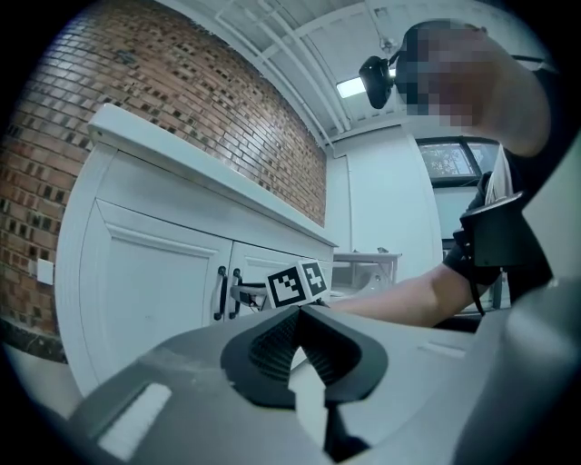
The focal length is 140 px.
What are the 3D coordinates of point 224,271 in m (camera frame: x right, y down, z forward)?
(-0.155, 0.086, 0.288)

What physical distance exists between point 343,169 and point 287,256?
1.814 metres

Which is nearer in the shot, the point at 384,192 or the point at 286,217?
the point at 286,217

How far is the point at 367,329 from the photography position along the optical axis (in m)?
0.063

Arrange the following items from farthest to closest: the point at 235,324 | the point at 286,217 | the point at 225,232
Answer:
the point at 286,217 → the point at 225,232 → the point at 235,324

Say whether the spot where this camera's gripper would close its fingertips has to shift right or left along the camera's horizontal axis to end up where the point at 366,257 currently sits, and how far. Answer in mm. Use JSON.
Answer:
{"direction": "right", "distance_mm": 557}

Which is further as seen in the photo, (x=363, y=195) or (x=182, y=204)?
(x=363, y=195)

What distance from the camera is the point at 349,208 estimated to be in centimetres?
162.3

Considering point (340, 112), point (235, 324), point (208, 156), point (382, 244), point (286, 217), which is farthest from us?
point (340, 112)

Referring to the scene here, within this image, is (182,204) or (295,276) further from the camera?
(182,204)

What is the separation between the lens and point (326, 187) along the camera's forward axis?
1.879 meters

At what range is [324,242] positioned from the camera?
0.706 meters

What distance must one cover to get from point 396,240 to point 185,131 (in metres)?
1.930

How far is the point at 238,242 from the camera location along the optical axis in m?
0.330

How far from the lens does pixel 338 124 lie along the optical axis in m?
1.666

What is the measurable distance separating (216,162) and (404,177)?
1.910 m

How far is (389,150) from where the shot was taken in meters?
1.459

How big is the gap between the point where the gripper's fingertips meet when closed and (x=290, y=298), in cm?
9.6

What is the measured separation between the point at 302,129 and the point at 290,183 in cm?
89.5

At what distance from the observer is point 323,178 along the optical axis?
72.09 inches

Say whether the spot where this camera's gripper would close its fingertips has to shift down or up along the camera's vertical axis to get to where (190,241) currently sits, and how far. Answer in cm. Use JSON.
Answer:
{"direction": "up", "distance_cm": 3.8}

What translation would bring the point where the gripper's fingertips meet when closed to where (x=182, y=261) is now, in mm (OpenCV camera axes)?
(-226, 1, 115)

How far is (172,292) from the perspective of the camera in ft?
0.662

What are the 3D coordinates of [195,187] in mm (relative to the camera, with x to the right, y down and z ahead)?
(-208, -99, 250)

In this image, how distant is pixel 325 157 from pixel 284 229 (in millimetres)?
1972

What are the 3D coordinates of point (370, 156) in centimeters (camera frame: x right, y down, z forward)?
(108.1, -106.6, 159.9)

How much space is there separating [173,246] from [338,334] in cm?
29.6
